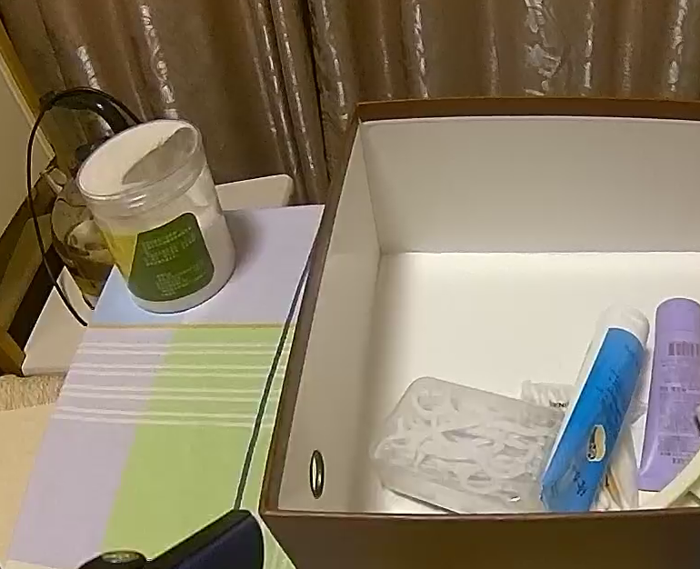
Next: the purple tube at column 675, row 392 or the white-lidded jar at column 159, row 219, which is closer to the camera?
The purple tube.
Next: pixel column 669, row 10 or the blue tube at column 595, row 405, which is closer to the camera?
The blue tube at column 595, row 405.
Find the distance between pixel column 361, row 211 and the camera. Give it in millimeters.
Approximately 385 mm.
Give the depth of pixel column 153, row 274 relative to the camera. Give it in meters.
Approximately 0.423 m.
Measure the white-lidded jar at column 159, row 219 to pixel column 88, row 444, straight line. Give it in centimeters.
Approximately 13.9 cm.
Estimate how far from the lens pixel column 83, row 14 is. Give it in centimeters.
Approximately 126.6 cm.
